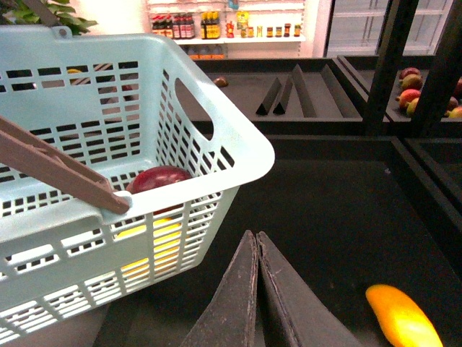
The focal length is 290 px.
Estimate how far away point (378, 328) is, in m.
0.432
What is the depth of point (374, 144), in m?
0.790
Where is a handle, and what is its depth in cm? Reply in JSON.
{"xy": [27, 155], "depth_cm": 11.4}
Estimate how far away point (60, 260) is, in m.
0.189
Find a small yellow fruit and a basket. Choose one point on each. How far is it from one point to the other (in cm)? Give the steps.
Small yellow fruit: pixel (406, 327), depth ≈ 39.1 cm
Basket: pixel (74, 256), depth ≈ 19.3 cm
Difference in the image plane ≈ 37.8 cm
Depth difference = 39.1 - 19.3 = 19.8 cm
Distance = √(difference in the image plane² + depth difference²) = √(37.8² + 19.8²) = 42.7 cm
